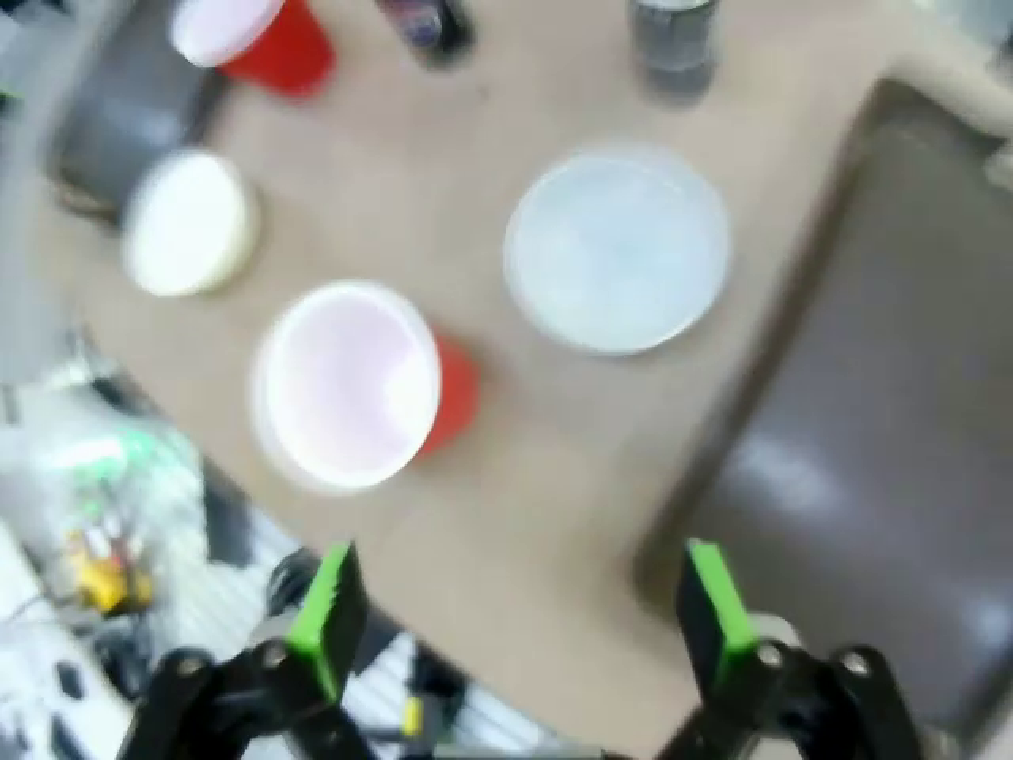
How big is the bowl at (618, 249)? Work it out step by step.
Physical span ≈ 11.6 cm
Edge pixels: (618, 149), (618, 355)
Apparent span = 355 − 149 = 206 px
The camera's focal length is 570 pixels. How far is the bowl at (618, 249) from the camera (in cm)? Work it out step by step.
Depth = focal length × physical span ÷ apparent span = 570 × 11.6 ÷ 206 = 32.1 cm
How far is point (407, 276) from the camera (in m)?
0.372
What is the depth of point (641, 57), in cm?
28.8
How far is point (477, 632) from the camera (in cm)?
35.6
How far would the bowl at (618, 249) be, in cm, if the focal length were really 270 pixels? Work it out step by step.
Depth = focal length × physical span ÷ apparent span = 270 × 11.6 ÷ 206 = 15.2 cm
